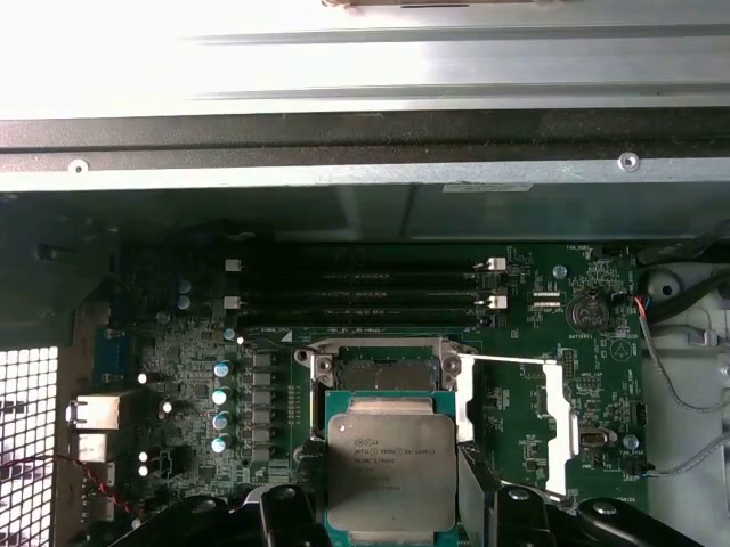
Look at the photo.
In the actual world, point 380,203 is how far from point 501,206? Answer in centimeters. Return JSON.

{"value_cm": 5}

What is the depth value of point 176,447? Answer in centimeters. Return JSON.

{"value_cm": 25}

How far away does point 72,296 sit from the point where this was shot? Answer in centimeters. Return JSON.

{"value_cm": 20}

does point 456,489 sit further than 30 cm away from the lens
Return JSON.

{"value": false}

